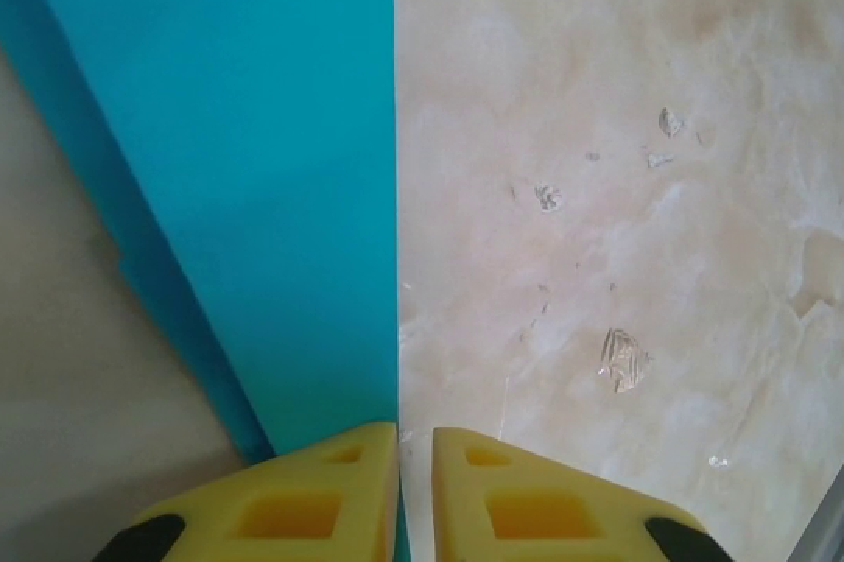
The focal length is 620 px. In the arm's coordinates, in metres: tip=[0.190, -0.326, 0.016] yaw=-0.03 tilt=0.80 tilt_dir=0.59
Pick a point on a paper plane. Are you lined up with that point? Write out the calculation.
Paper plane: pixel (232, 133)
Spot straight below the gripper: (394, 445)
Gap right in the image: about -0.026 m
Gap up in the image: about 0.047 m
Image right, in the arm's axes = (cos(yaw), sin(yaw)) = (cos(-0.03), sin(-0.03)) = (1.000, -0.030)
Image up, in the arm's axes = (-sin(yaw), cos(yaw)) = (0.030, 1.000)
Move = gap right * image right + gap up * image up = -0.026 * (1.000, -0.030) + 0.047 * (0.030, 1.000) = (-0.025, 0.048) m
New position = tip + move = (0.190, -0.326) + (-0.025, 0.048) = (0.165, -0.278) m
Distance to move = sqrt((-0.025)^2 + 0.048^2) = 0.054 m
Lined up (within 0.02 m)? 0.054 >= 0.02, so no
